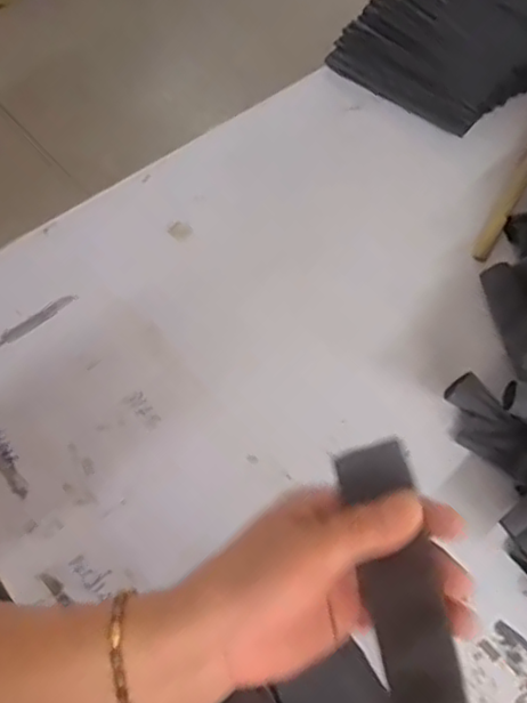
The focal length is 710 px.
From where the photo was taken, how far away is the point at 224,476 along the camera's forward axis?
23.40 inches

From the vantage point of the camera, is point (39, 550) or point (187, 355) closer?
point (39, 550)

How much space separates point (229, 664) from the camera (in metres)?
0.352

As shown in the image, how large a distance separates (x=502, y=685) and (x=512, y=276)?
1.103 feet

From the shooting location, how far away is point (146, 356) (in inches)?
24.75

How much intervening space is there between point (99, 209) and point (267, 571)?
1.526 ft

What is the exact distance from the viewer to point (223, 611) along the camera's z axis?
343 mm

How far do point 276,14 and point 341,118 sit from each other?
5.006 ft

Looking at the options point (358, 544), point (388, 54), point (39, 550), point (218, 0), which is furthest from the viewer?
point (218, 0)

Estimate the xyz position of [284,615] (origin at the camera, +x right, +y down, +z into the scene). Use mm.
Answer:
(10, 123, 347)

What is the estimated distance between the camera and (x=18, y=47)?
196.4 centimetres

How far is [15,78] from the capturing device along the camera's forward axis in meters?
1.943

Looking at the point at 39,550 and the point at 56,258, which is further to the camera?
the point at 56,258

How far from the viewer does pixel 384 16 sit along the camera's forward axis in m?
0.811

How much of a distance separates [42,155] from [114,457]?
66.44 inches

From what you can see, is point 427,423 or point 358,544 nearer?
point 358,544

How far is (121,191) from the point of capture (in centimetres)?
72.1

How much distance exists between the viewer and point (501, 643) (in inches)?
21.21

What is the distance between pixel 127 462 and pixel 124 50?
5.691ft

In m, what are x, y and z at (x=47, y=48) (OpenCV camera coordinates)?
(-0.627, -0.876, 1.980)

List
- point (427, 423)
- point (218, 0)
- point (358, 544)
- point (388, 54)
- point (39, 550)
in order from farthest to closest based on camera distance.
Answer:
1. point (218, 0)
2. point (388, 54)
3. point (427, 423)
4. point (39, 550)
5. point (358, 544)

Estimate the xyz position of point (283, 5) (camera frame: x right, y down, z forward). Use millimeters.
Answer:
(62, -1069, 2113)

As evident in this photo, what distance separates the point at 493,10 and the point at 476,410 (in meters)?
0.502
